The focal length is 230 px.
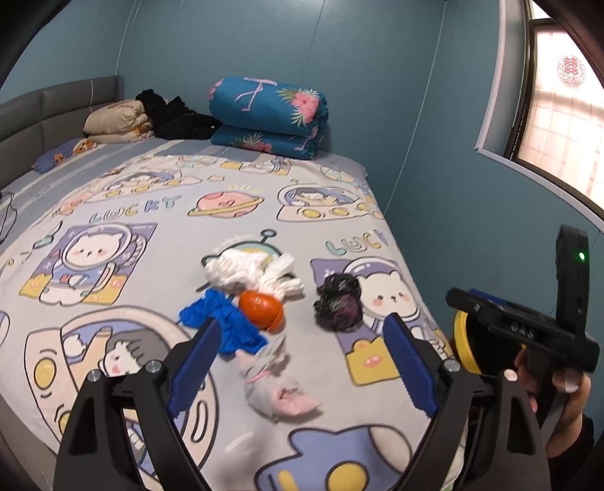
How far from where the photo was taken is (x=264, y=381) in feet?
0.612

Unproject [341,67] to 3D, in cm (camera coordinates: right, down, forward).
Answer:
(27.1, -129.8, 118.3)

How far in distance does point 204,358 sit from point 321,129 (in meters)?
1.570

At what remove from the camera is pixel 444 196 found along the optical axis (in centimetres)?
95.2

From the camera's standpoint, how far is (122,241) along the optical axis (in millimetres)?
366

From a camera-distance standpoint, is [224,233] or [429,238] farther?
[429,238]

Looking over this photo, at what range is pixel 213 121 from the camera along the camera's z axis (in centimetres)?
134.3

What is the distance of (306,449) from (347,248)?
381 millimetres

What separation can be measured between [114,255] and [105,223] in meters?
0.148

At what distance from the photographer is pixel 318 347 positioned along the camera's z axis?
28.0 cm

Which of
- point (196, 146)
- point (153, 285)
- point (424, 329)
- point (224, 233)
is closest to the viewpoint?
point (153, 285)

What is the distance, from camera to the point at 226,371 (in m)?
0.225

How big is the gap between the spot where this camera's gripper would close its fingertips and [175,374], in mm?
78

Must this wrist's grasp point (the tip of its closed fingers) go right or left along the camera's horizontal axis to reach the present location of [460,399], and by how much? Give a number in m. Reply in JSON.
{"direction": "right", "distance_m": 0.053}

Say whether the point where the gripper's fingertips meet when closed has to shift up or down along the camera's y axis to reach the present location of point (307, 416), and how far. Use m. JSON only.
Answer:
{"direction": "down", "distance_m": 0.127}

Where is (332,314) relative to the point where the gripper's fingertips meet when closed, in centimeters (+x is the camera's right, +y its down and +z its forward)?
(3.8, 3.8, 15.8)

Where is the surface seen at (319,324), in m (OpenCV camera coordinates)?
(0.024, 0.094, 0.313)

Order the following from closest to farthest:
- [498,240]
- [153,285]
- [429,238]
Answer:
[153,285]
[498,240]
[429,238]

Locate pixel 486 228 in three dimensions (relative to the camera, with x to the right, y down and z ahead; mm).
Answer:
(664, -102, 639)

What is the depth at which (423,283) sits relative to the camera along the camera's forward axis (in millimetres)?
1020

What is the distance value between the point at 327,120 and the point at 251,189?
113.8 centimetres

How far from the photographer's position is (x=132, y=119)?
1.077 metres

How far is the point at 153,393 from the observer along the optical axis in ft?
0.182

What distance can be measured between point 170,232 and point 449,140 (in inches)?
50.68

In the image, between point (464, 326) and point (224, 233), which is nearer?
point (464, 326)

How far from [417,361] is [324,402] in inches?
6.99

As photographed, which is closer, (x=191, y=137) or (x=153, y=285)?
(x=153, y=285)
